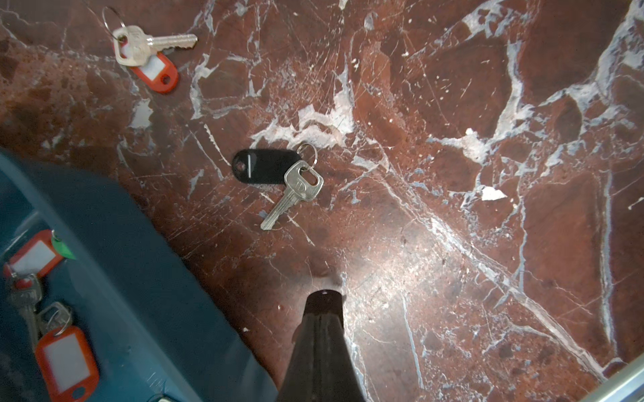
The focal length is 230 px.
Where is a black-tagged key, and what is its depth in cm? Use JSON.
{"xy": [260, 166], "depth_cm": 15.4}
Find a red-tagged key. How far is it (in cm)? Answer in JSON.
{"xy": [63, 352], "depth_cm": 15.1}
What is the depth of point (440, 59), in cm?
15.4
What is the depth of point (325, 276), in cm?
15.9
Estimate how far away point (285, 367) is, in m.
0.161
